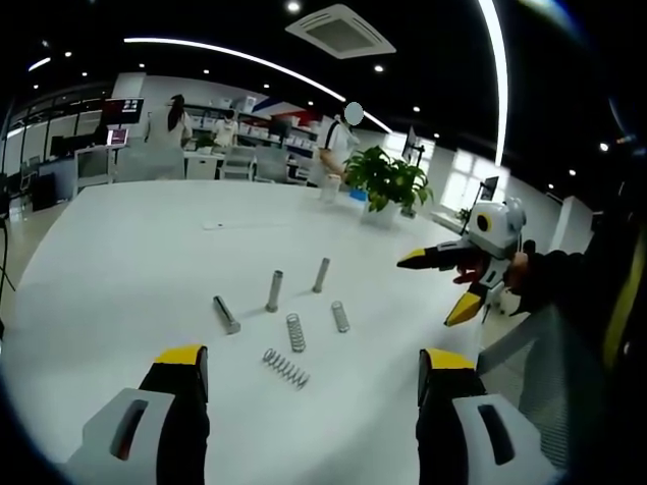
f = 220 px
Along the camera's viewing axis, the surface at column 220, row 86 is 12.2 feet out.
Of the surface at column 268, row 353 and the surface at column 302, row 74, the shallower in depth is the surface at column 268, row 353.
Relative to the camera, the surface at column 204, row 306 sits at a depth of 0.8 feet.
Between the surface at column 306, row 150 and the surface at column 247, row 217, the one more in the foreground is the surface at column 247, row 217.
